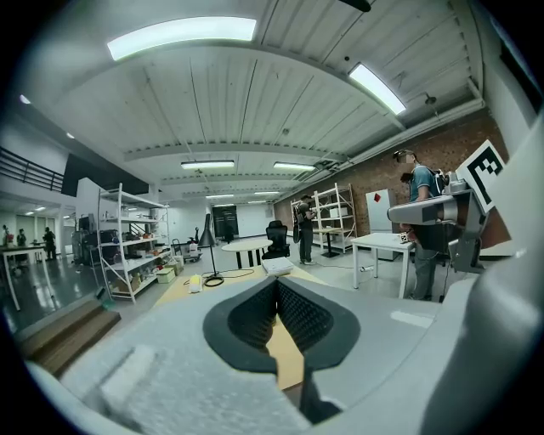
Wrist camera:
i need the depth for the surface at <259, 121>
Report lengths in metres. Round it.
1.87 metres
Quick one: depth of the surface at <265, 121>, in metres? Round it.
1.88 metres
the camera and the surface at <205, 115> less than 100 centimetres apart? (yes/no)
no
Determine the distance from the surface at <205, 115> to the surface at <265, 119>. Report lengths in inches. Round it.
38 inches
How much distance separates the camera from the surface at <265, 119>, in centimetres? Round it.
184 centimetres
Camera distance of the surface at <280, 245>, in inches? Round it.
108 inches
